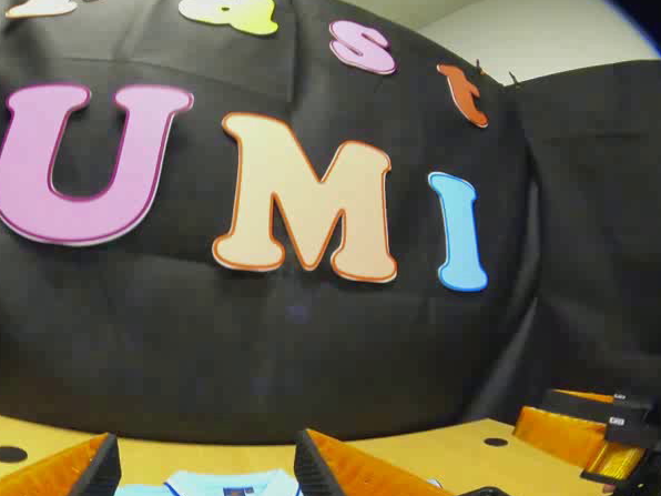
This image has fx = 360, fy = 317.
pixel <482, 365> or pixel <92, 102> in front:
pixel <92, 102>
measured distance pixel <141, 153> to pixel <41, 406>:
0.480 m
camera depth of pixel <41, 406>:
0.349 m
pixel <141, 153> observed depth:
0.461 m
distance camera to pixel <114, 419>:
0.397 m
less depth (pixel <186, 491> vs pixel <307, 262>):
pixel <186, 491>
